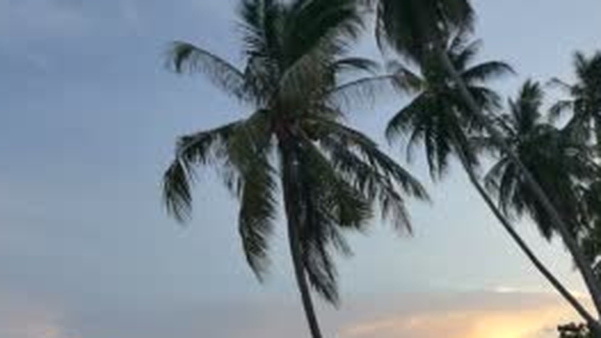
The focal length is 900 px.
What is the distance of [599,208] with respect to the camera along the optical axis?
3631 cm

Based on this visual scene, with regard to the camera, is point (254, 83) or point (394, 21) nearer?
point (254, 83)

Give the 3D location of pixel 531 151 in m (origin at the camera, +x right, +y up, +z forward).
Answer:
(8.44, 0.63, 32.29)

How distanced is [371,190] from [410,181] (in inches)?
38.7

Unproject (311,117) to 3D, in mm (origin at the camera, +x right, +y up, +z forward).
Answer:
(280, 1215, 21065)

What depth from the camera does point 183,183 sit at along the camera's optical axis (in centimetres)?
2123

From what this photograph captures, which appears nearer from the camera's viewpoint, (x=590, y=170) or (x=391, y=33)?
(x=391, y=33)

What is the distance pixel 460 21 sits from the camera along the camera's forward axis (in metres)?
26.1

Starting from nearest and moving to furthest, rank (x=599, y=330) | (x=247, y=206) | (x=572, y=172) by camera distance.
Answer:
(x=247, y=206), (x=599, y=330), (x=572, y=172)

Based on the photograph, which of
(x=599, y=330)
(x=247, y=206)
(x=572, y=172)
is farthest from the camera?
(x=572, y=172)

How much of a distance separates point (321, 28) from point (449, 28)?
7158mm

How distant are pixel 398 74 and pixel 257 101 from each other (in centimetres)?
360

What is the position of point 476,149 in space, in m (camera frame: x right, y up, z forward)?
(5.95, 0.66, 30.00)

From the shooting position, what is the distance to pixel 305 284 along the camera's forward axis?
2074 cm

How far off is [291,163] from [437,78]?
9.91 metres

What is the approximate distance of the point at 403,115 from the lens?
98.0 ft

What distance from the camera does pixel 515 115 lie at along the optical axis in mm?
33663

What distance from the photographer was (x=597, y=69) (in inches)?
1391

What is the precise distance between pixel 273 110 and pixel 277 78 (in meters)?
0.78

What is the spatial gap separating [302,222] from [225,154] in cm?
243

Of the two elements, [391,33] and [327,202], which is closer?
[327,202]

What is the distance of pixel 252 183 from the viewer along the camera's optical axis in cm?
2009

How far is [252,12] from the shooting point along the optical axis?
70.9ft
